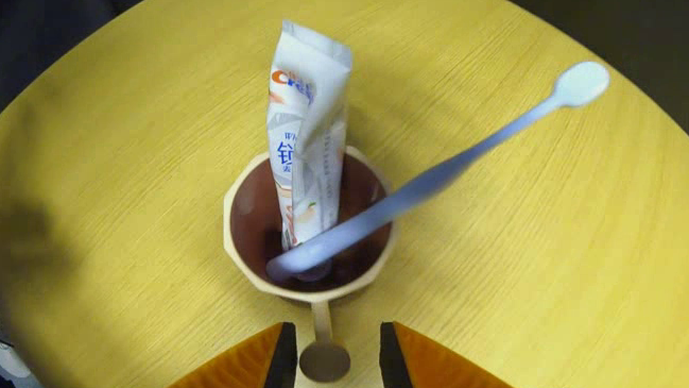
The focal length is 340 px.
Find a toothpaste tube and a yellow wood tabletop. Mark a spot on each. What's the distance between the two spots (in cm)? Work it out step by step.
Toothpaste tube: at (303, 119), depth ≈ 12.6 cm
Yellow wood tabletop: at (556, 237), depth ≈ 23.8 cm
Offset in the image plane ≈ 21.0 cm
Depth offset = 23.8 - 12.6 = 11.2 cm
Total distance = √(offset in the image plane² + depth offset²) = √(21.0² + 11.2²) = 23.8 cm
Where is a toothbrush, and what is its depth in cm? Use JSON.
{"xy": [445, 172], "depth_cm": 12.4}
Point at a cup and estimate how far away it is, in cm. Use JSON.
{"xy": [259, 215], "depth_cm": 17.5}
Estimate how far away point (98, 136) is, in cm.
30.6
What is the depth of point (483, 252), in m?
0.240
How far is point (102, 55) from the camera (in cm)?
35.3
